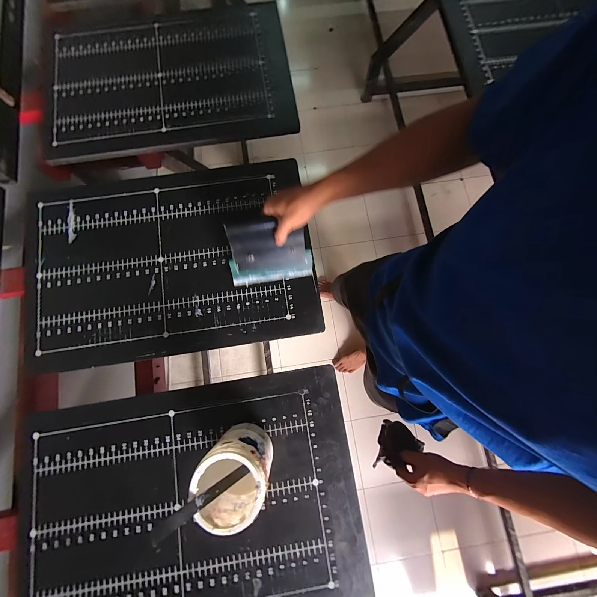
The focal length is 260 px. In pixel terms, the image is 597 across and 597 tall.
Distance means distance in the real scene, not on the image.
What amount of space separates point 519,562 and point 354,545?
1425 mm

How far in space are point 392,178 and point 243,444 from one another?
453 millimetres

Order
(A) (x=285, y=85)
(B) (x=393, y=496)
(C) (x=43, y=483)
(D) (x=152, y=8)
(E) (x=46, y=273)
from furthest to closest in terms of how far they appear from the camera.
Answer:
(B) (x=393, y=496), (D) (x=152, y=8), (A) (x=285, y=85), (E) (x=46, y=273), (C) (x=43, y=483)

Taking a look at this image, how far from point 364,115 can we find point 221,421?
6.655 ft

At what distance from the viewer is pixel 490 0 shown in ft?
2.35

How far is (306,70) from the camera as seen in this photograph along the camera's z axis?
5.880ft

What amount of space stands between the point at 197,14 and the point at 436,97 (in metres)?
1.78

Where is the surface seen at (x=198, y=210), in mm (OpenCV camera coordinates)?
(-222, -194, 571)

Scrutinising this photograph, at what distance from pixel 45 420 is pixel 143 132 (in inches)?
25.53

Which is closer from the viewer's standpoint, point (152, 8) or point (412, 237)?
point (152, 8)

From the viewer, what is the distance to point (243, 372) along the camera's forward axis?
1355mm

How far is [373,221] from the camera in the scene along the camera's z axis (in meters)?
1.47

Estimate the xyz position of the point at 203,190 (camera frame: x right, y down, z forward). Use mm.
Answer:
(-212, -239, 575)

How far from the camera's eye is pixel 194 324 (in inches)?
20.79

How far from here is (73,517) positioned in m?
0.46

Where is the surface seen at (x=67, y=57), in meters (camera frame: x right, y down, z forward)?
(-0.600, -0.627, 0.672)

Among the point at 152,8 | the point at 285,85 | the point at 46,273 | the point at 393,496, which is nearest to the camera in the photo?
the point at 46,273

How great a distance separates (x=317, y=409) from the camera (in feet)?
1.62

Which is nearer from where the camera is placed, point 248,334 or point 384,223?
point 248,334

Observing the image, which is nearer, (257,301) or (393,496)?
(257,301)

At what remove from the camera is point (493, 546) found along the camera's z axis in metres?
1.32

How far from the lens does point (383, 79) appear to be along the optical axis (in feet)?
5.42

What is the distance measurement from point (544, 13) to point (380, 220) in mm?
857
